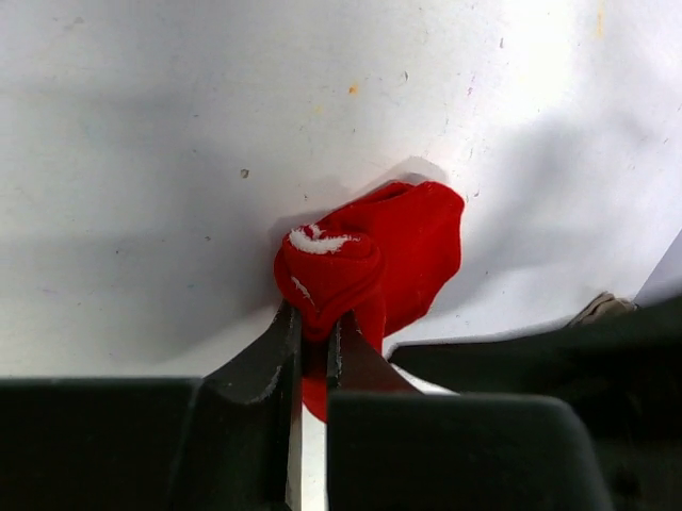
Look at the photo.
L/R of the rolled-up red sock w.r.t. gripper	Right.
